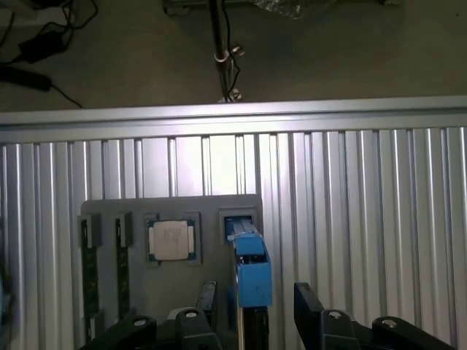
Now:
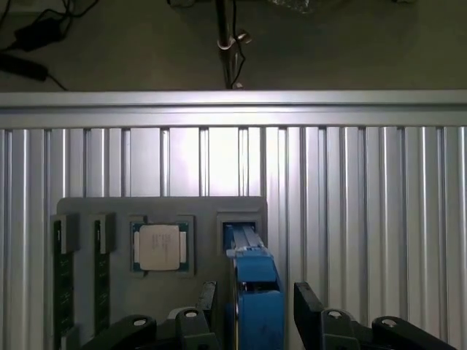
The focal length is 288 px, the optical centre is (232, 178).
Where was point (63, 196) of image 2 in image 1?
[86, 199]
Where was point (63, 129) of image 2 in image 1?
[84, 141]
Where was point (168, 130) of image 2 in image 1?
[174, 139]
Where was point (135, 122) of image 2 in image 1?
[145, 134]
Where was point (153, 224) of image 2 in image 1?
[164, 220]
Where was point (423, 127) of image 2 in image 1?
[396, 130]
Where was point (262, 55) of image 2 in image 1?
[257, 59]
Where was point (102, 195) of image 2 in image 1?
[119, 197]
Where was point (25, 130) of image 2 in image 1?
[51, 143]
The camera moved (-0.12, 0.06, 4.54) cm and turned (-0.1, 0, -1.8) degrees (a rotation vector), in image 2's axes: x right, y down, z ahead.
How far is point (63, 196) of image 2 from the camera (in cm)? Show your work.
Same point in image 1: (86, 199)
Lens distortion: small
Without the rotation = (86, 199) rotated by (0.1, 0, 1.8) degrees = (85, 194)
Parallax in x = 85 - 63 = 22 px
Pixels from centre = 85 - 232 = -147 px
Depth = (focal length * move right - pixels from centre * move ahead) / parallax = (288 * (-0.12) - (-147) * 4.54) / 22 = (-34.56 - (-667.38)) / 22 = 632.82 / 22 = 28.8 cm
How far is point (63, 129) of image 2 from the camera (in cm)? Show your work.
Same point in image 1: (84, 141)
Lens distortion: small
Without the rotation = (84, 141) rotated by (0.1, 0, 1.8) degrees = (85, 136)
Parallax in x = 85 - 63 = 22 px
Pixels from centre = 85 - 232 = -147 px
Depth = (focal length * move right - pixels from centre * move ahead) / parallax = (288 * (-0.12) - (-147) * 4.54) / 22 = (-34.56 - (-667.38)) / 22 = 632.82 / 22 = 28.8 cm
